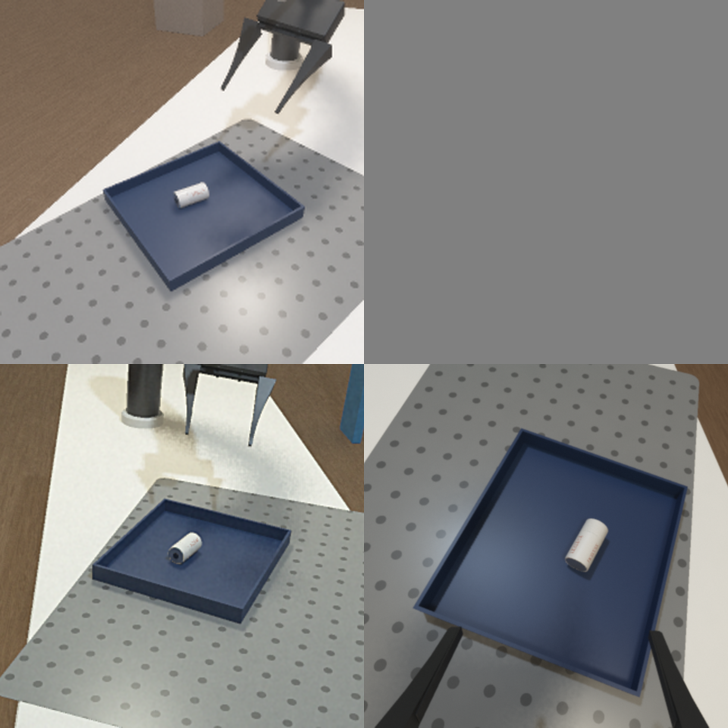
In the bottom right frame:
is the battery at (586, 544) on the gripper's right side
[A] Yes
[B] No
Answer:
A
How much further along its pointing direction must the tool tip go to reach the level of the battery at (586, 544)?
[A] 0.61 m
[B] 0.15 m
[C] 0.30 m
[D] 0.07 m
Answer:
B
